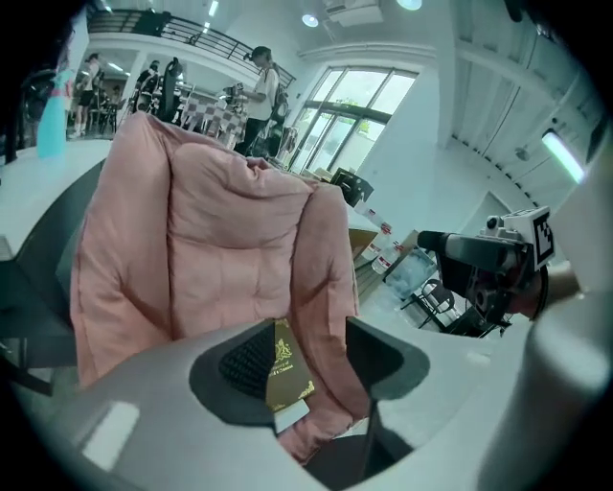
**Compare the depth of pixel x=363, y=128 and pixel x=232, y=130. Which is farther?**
Pixel x=363, y=128

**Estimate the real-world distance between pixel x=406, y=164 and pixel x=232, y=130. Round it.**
10 feet

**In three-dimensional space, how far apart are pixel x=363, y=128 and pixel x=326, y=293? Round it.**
14 feet

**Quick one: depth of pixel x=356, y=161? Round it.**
10 feet

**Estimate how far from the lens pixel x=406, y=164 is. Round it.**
7 feet

